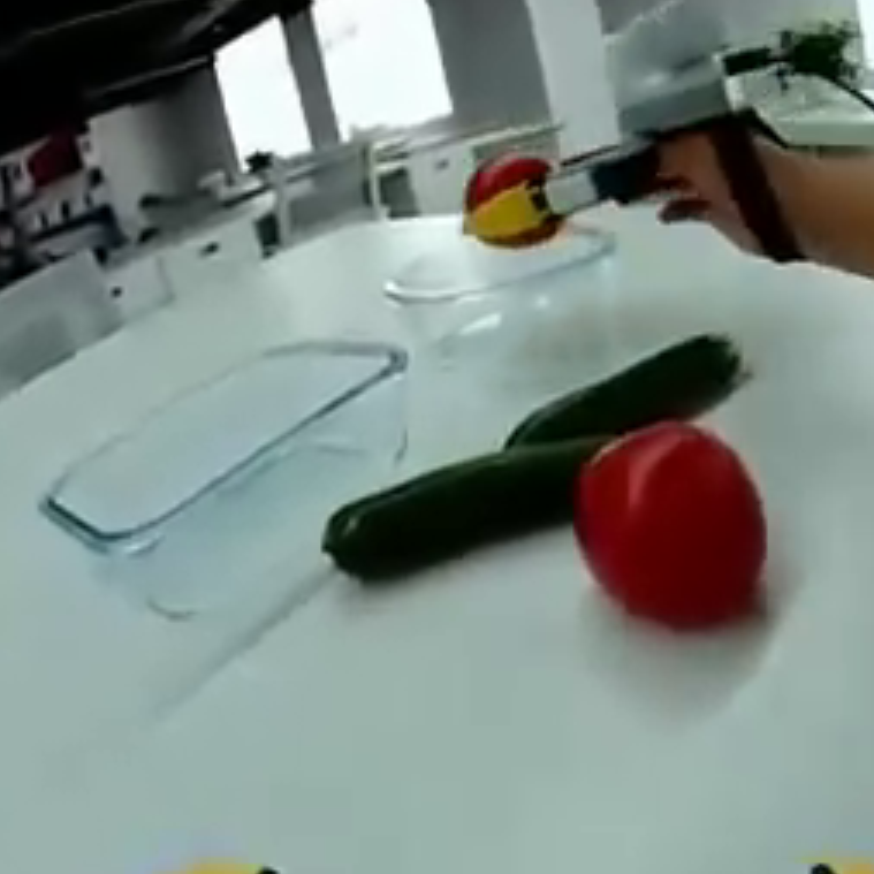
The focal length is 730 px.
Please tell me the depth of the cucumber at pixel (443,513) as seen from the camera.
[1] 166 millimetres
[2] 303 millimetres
2
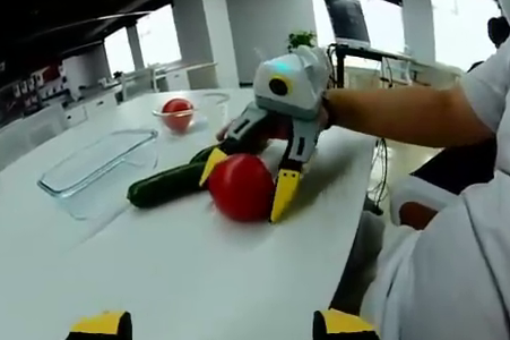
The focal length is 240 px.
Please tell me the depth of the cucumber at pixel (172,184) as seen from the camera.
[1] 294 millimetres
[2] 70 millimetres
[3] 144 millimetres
1
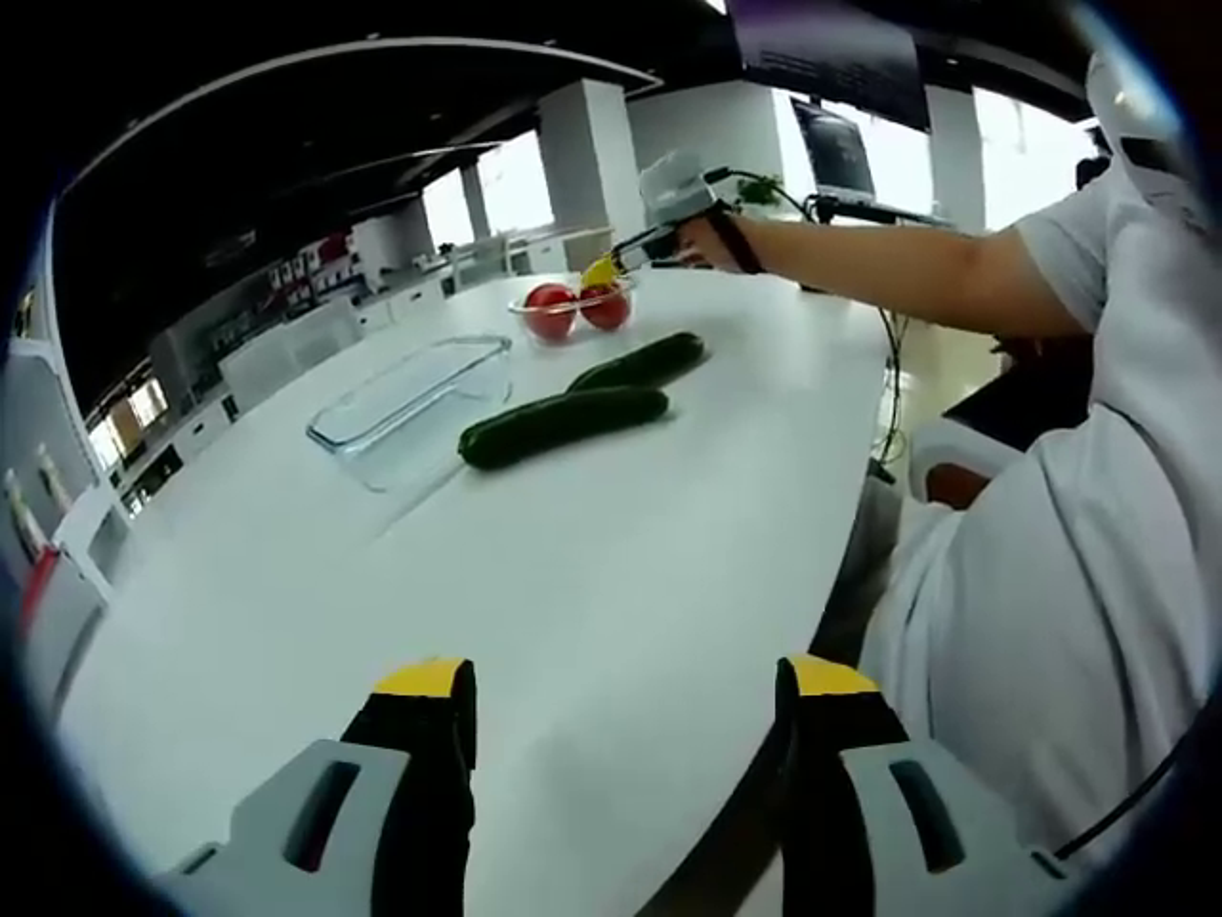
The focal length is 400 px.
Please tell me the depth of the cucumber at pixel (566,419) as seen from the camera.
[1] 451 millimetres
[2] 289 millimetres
2
